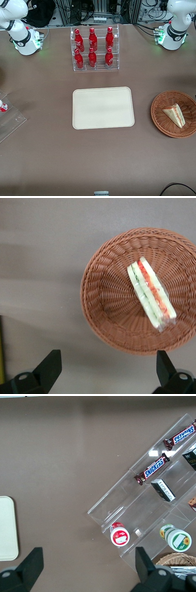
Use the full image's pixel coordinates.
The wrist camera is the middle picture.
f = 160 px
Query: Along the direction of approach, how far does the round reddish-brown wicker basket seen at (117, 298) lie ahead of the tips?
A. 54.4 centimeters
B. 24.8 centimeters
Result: B
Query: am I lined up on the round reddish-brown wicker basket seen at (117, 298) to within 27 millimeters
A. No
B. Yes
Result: B
